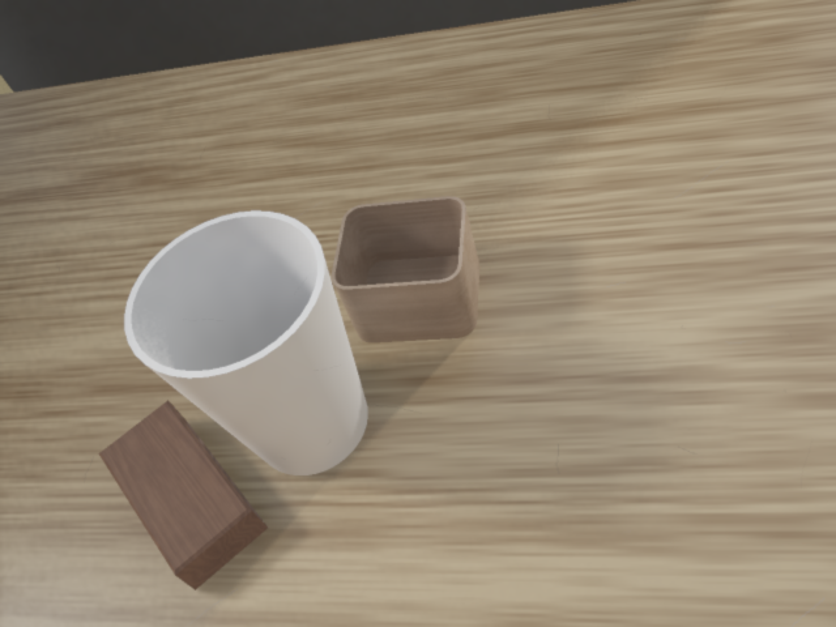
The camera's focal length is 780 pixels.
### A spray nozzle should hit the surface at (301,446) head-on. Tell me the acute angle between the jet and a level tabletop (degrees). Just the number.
7

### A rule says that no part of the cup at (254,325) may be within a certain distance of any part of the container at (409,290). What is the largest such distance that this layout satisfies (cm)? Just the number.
1.8

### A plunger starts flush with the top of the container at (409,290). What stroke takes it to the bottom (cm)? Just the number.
4.6

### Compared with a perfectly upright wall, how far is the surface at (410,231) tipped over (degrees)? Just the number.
0

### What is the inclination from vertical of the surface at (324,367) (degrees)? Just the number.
6

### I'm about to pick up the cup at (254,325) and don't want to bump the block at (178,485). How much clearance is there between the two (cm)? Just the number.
1.6

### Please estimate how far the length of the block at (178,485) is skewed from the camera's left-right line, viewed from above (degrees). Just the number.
50

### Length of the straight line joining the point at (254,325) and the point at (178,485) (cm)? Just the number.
8.4

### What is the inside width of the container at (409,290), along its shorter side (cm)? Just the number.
5.6

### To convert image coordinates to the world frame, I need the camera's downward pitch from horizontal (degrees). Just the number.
51

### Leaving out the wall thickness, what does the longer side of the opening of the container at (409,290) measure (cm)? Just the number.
6.4

